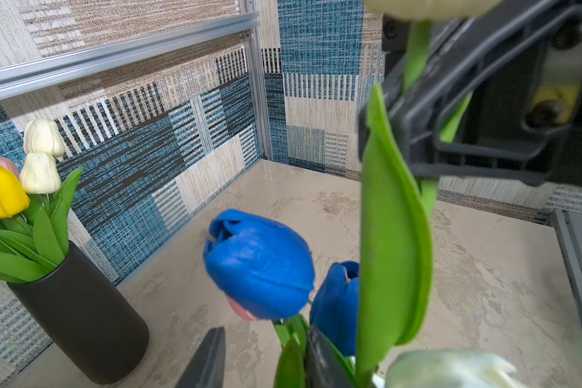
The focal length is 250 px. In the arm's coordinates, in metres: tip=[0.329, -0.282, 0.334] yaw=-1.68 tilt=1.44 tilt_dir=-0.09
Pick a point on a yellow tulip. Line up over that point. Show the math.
Yellow tulip: at (3, 197)
Where the gripper would land: (267, 370)
Offset right in the image ≈ -0.239 m
Offset up in the image ≈ 0.147 m
Image right, in the arm's axes = (cos(yaw), sin(yaw)) = (cos(-1.68), sin(-1.68)) = (-0.109, -0.994)
Image up, in the arm's axes = (-sin(yaw), cos(yaw)) = (0.994, -0.109)
Move = offset right × image right + offset up × image up = -0.239 × (-0.109, -0.994) + 0.147 × (0.994, -0.109) = (0.172, 0.222) m
Goal = tip + move = (0.329, -0.282) + (0.172, 0.222) = (0.501, -0.060) m
Distance to move = √(0.172² + 0.222²) = 0.281 m
Lined up before the move (within 0.02 m)? 0.281 ≥ 0.02, so no
